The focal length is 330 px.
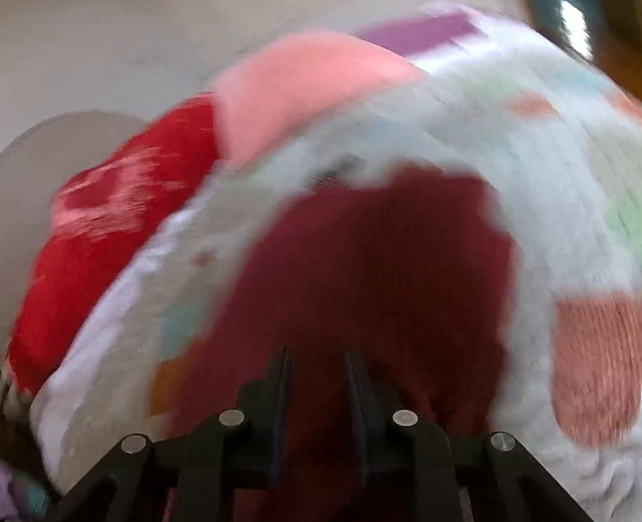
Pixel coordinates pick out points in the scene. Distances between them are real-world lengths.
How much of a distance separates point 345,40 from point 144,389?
66.4 centimetres

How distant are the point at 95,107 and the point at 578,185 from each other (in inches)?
80.74

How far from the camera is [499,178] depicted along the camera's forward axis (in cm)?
23.9

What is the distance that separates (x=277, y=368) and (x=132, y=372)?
1.092 ft

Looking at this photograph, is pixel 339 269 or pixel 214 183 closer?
pixel 339 269

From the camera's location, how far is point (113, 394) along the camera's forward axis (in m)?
0.32

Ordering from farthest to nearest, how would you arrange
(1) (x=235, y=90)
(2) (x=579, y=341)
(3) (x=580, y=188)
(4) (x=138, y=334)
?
(1) (x=235, y=90), (4) (x=138, y=334), (3) (x=580, y=188), (2) (x=579, y=341)

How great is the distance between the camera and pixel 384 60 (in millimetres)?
508

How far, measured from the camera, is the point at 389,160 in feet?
1.14

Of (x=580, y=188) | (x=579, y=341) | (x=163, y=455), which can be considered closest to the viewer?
(x=163, y=455)

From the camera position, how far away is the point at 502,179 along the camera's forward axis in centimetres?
23.5

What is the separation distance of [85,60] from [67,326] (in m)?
1.77

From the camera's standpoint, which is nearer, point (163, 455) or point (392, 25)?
point (163, 455)

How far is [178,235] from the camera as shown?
54.7cm

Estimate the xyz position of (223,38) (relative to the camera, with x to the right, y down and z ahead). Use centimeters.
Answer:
(-65.5, -153.1, 177.3)

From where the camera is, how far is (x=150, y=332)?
0.37m

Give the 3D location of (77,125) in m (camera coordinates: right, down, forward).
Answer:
(-1.296, -0.739, 1.271)

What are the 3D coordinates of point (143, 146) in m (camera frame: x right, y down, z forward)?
(-0.431, -0.283, 0.676)

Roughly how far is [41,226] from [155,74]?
4.206 feet

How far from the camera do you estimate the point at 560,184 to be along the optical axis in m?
0.20

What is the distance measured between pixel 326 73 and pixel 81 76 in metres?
1.72

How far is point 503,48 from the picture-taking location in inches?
16.87
